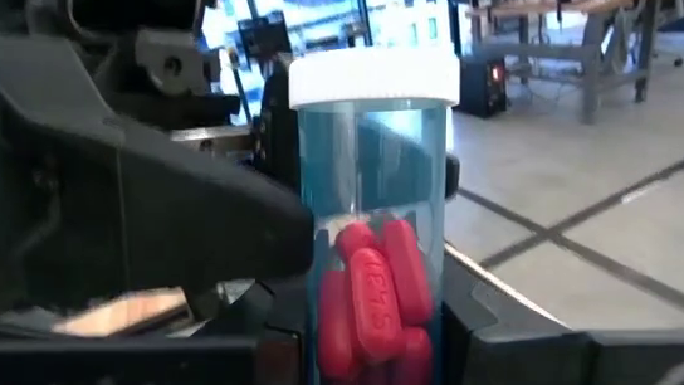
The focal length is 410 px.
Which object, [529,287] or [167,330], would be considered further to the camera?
[529,287]

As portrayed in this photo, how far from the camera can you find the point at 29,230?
0.087 meters

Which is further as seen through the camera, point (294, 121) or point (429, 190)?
point (294, 121)

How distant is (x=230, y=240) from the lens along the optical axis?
0.225ft

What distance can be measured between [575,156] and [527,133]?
1.594ft

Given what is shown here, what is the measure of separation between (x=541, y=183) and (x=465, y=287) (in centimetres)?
260.2

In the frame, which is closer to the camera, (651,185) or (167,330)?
(167,330)

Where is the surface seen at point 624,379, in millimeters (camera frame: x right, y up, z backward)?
(25, -17, -38)

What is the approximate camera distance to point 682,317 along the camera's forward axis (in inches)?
58.72

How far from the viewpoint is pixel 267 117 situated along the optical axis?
152mm

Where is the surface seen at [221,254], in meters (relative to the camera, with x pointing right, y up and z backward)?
(-0.021, -0.011, -0.070)

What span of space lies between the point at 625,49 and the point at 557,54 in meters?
0.497

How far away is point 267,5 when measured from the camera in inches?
161.20

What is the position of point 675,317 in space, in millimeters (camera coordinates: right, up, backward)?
(1167, -438, -1496)

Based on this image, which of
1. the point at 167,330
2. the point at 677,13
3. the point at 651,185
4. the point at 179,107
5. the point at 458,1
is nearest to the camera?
the point at 179,107

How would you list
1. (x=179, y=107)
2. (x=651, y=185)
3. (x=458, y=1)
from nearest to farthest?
1. (x=179, y=107)
2. (x=651, y=185)
3. (x=458, y=1)

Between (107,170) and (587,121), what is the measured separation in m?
3.463

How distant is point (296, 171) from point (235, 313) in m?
0.083

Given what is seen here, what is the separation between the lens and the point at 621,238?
74.83 inches

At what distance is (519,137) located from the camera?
299.8 cm

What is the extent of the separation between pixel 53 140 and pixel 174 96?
63 mm

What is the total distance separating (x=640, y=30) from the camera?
3.008 meters

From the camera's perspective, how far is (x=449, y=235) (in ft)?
7.054
